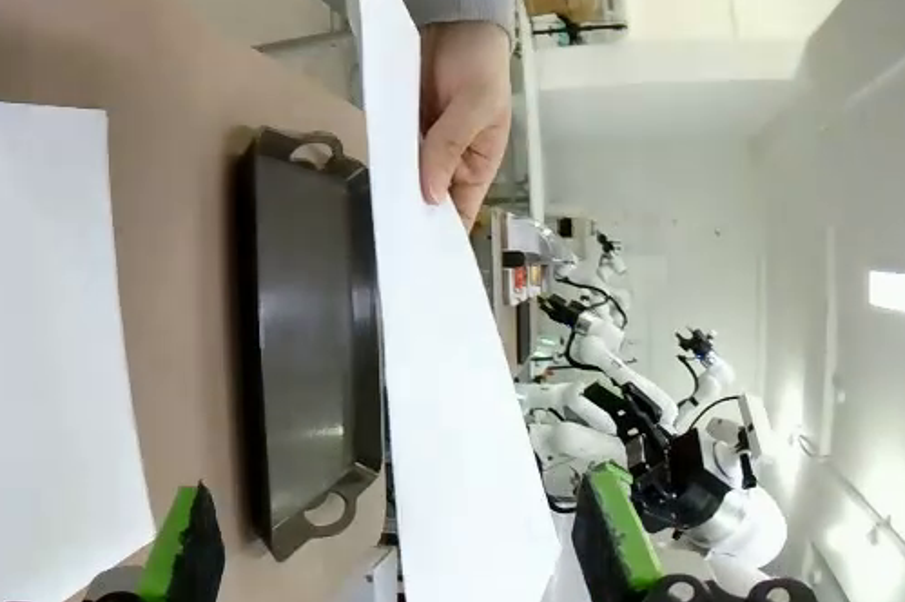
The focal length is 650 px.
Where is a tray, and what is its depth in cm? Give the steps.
Position in the image: (305, 262)
Edges: (300, 138), (320, 537)
Apparent size = √((320 - 300)² + (537 - 138)²) = 400 px
Real size ≈ 41.5 cm
Distance = focal length · real size / apparent size = 650 · 41.5 / 400 = 67.4 cm
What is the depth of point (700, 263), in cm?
507.0
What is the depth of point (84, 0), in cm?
36.5
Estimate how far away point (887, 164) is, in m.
2.452
